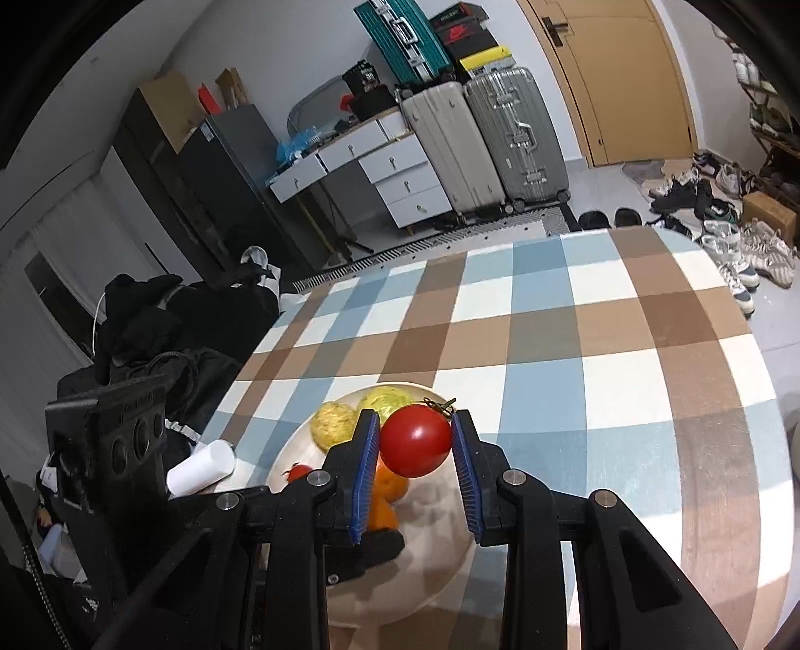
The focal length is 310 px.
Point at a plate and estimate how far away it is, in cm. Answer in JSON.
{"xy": [393, 590], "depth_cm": 15.2}
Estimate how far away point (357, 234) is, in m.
2.26
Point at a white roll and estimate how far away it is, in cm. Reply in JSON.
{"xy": [209, 463], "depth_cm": 29.7}
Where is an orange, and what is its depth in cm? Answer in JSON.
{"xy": [381, 513], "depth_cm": 15.7}
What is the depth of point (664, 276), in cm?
22.3
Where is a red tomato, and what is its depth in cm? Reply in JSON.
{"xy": [415, 436], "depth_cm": 11.6}
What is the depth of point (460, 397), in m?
0.25
